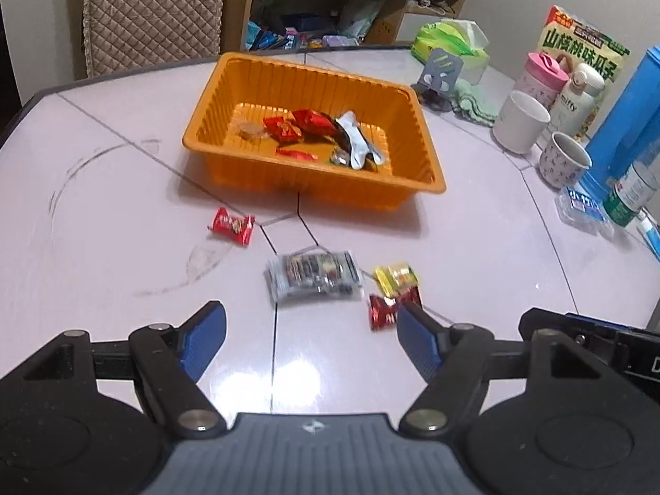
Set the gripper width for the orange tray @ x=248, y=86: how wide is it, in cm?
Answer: 27.7 cm or so.
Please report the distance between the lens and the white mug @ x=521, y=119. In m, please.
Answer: That's 0.561 m.
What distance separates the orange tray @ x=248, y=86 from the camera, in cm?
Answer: 52.1 cm from the camera.
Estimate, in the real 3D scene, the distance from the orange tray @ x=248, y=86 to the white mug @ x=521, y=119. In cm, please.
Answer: Best guess: 43.4 cm.
